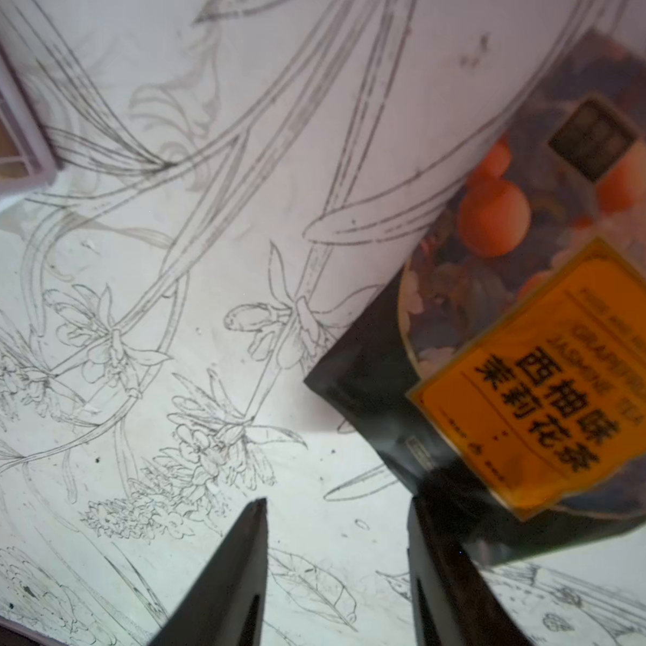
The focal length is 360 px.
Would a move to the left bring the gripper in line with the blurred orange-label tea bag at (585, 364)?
no
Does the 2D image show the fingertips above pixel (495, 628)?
yes
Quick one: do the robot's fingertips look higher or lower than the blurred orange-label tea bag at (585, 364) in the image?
lower
